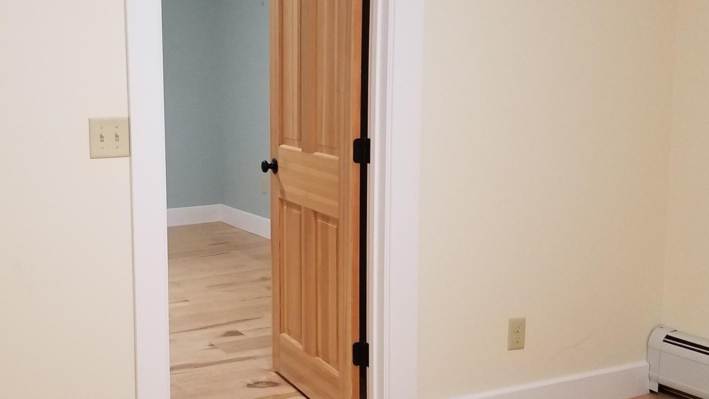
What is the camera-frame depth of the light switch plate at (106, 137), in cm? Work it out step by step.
Edges: (89, 138), (129, 138)
Physical size across the view ≈ 11.7 cm
Size in the image = 129 − 89 = 40 px
Focal length ≈ 960 px
Depth = focal length × physical size ÷ size in the image = 960 × 11.7 ÷ 40 = 280.8 cm
